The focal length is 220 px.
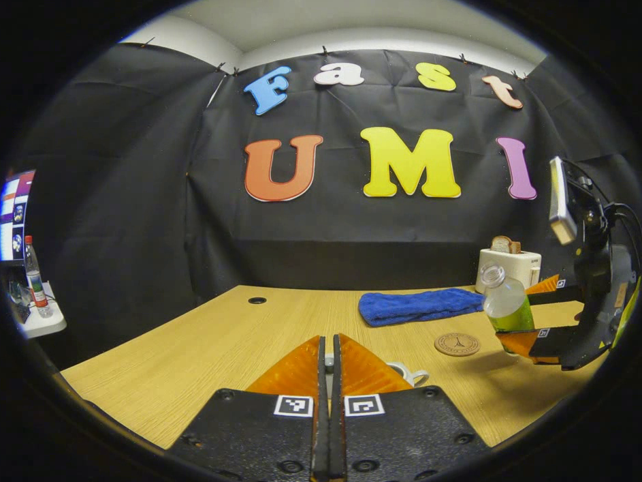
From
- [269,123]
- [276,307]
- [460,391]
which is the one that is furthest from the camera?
[269,123]

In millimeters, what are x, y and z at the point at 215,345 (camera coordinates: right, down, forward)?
(-193, 213, 317)

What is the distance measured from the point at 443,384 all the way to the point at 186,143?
46.07 inches

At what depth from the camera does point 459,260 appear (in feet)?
2.03

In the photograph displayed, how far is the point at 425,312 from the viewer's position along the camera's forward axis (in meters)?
0.42

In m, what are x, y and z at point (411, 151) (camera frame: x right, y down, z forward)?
(0.311, -0.358, 0.651)

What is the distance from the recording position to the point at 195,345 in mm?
307

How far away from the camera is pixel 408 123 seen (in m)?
0.65

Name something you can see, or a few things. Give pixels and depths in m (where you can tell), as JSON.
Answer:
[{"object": "wooden table", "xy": [218, 337], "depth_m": 0.351}, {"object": "round coaster", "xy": [457, 344], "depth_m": 0.286}, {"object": "water bottle", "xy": [506, 307]}]

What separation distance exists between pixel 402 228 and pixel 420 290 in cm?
24.1

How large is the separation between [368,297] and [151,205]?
32.60 inches

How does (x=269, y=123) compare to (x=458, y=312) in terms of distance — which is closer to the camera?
(x=458, y=312)

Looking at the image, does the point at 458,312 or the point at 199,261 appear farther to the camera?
the point at 199,261

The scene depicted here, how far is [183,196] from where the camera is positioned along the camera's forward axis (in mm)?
757

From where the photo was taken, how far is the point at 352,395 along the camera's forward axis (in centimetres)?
7.1

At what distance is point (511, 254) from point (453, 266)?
0.794 feet

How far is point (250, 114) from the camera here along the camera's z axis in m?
0.79

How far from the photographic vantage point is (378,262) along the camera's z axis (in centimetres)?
67.5
